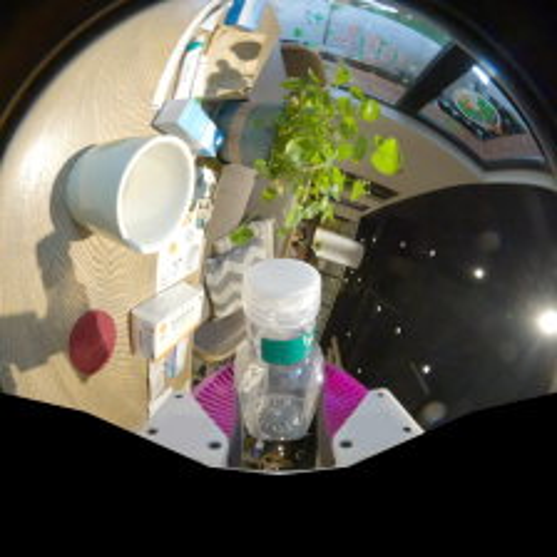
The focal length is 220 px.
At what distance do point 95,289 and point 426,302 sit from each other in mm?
3403

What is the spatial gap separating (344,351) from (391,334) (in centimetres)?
217.2

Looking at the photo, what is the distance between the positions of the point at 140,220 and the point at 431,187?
3055 mm

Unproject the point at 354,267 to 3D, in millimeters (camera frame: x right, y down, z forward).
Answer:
(1902, -266, 5267)

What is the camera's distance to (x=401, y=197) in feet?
10.562

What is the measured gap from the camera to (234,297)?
119.2 centimetres

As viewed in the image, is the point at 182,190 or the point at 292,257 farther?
the point at 292,257

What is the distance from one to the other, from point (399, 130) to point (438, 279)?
2074 mm

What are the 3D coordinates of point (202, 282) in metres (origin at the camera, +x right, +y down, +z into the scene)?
(-0.386, 0.022, 1.057)

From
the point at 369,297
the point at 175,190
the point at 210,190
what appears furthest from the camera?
the point at 369,297

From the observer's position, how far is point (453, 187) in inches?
66.54

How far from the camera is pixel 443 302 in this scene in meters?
2.226

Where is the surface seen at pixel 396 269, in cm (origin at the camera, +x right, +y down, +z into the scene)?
(218.1, -14.9, 361.7)

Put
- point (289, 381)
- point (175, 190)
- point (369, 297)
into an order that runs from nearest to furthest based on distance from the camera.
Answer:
point (289, 381) → point (175, 190) → point (369, 297)

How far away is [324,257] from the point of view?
5.202 meters

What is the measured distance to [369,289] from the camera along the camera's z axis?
466.7 centimetres

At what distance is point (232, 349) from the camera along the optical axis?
45.41 inches

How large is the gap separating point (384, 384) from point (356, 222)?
4470mm

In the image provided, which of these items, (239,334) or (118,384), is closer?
(118,384)

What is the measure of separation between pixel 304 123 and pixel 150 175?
8.46 inches

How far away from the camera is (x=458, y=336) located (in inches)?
71.33

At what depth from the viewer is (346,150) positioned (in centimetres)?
29.8

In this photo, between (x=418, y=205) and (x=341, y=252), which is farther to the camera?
(x=341, y=252)
